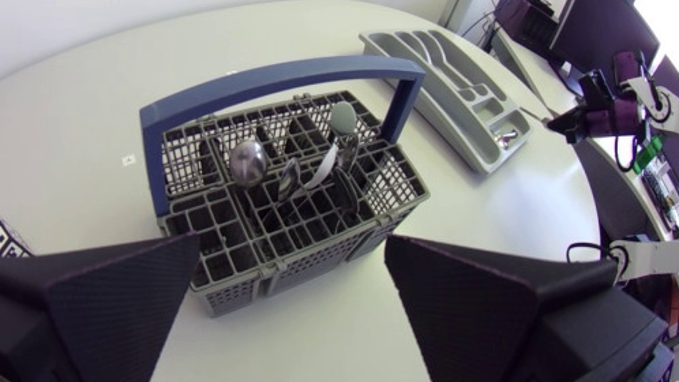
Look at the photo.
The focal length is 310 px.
(1) Which is nearer to the camera, would you say: the spoon @ 247,161 or point 250,55? Answer in a sentence.
Solution: The spoon @ 247,161 is closest.
(2) From this vantage point, how far off is point 225,209? Tell me briefly.
Solution: About 21.9 centimetres from the camera.
(3) Is point 284,52 farther from the camera than point 87,203, or is it the other way around? Answer in a sentence.
Solution: It would be point 284,52.
(4) depth check: point 416,130 vs point 430,257, which is farther
Answer in a sentence.
Solution: It's point 416,130.
(5) How far off is the spoon @ 247,161 from point 430,257? Tell me briefly.
Solution: Close to 15.9 centimetres.
(6) I'd like the distance from the camera to point 281,212. Answer in a sentence.
Solution: The camera is 23.3 centimetres from point 281,212.
(7) Calculate the distance from point 225,209 to point 250,55. Answer in a sentence.
Solution: I'd say 40.1 centimetres.
(8) Between point 284,52 and point 87,203, what's the distance? Tell me briefly.
Solution: Roughly 43.6 centimetres.
